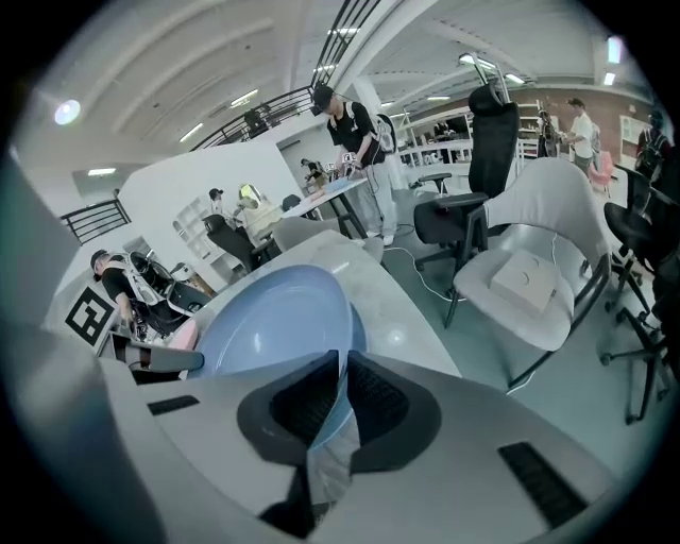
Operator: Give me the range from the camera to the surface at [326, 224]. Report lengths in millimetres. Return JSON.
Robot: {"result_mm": 1025}
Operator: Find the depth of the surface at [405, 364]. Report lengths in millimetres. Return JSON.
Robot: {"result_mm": 83}
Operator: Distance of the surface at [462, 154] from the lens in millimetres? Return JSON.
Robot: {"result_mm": 2707}
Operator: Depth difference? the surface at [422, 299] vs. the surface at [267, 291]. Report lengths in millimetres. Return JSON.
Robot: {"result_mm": 873}
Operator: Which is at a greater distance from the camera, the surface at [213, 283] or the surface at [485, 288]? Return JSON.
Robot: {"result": "surface at [213, 283]"}
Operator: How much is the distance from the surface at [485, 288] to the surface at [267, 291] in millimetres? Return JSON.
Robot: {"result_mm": 655}
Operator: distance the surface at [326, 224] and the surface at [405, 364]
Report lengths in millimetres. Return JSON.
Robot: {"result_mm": 1024}
